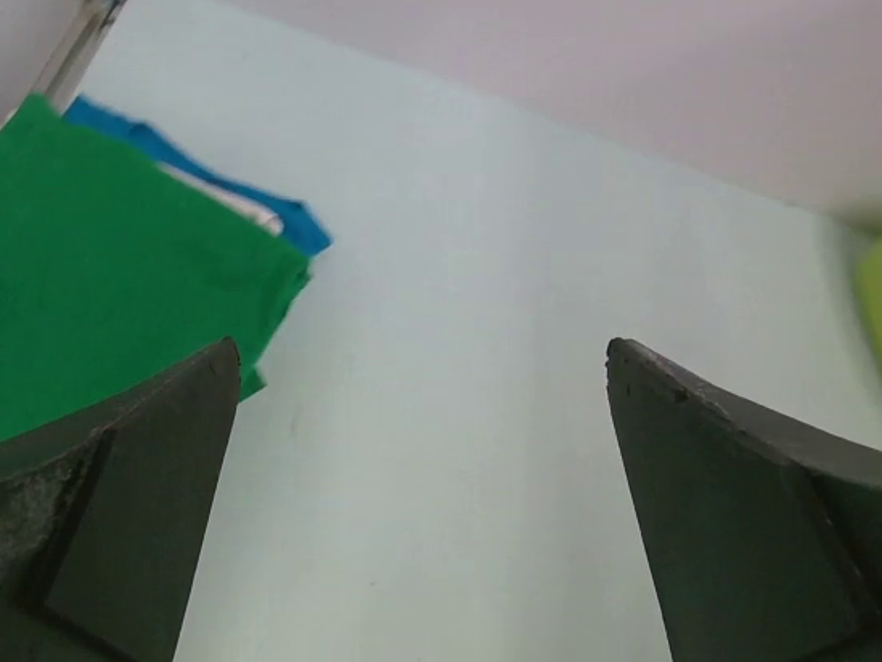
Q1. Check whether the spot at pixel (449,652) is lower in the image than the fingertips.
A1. yes

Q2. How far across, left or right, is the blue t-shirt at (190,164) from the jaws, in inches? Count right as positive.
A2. -7.5

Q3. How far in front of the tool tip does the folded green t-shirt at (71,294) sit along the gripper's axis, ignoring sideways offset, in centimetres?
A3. 15.9

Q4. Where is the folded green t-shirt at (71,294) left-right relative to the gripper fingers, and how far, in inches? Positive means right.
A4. -8.6

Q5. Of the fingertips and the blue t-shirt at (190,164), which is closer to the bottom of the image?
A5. the fingertips

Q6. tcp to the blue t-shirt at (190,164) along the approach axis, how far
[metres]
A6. 0.318

